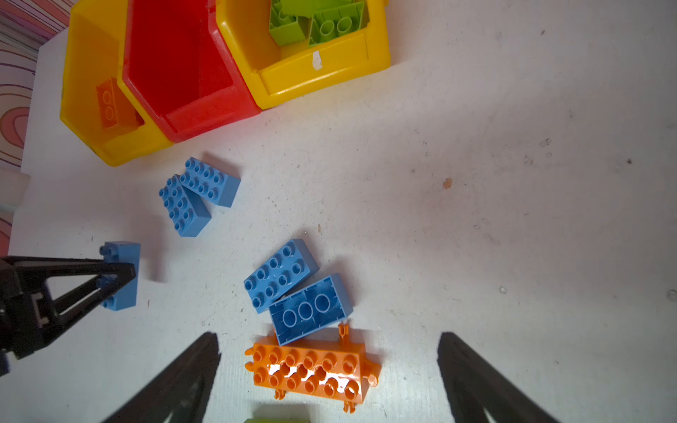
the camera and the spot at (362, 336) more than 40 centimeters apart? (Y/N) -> N
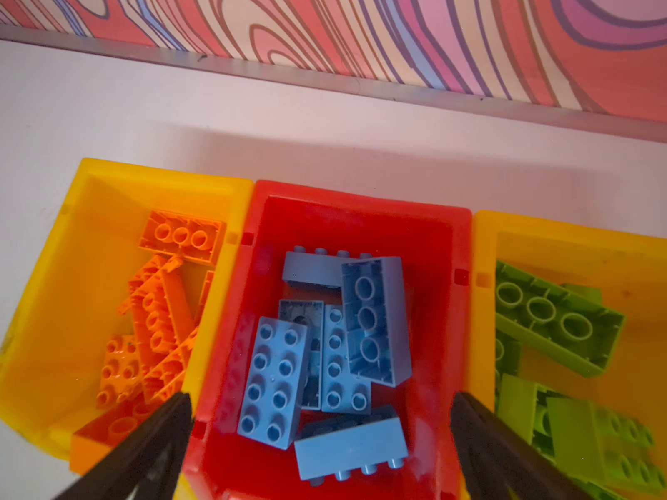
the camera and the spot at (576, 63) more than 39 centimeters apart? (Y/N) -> N
